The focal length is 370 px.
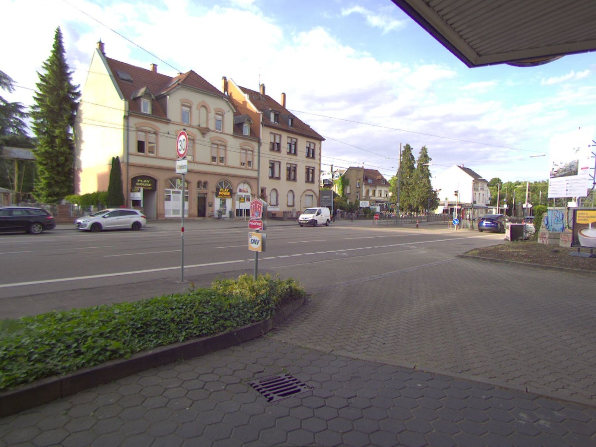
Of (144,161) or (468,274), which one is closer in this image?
(468,274)

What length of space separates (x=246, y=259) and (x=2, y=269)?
6425mm

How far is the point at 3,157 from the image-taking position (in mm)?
62019

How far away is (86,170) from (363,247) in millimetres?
33234

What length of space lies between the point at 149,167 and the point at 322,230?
18547 millimetres

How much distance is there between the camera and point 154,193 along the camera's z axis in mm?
35480

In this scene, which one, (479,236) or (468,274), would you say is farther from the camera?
(479,236)

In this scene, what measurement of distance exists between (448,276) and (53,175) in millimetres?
43395

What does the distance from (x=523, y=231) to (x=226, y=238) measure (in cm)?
1880

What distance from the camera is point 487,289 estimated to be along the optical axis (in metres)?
7.67

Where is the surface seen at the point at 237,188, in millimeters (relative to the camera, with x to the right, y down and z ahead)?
(-7043, -3910, 43025)

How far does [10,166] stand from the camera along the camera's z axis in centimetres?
6321

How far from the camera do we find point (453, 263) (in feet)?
38.9

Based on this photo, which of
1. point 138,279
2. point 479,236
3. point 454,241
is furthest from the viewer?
point 479,236

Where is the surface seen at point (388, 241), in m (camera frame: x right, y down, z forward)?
(4.90, 0.92, 19.80)

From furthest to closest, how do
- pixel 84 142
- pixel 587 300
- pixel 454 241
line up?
pixel 84 142, pixel 454 241, pixel 587 300

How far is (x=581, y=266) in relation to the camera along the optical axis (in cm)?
934

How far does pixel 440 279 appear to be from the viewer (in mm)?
8969

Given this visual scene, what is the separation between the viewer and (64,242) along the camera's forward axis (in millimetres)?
14958

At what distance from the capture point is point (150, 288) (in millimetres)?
7540

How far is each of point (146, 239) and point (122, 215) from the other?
32.7ft

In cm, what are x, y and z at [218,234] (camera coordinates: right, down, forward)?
(-445, 58, 2068)

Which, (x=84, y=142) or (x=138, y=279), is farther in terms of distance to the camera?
(x=84, y=142)
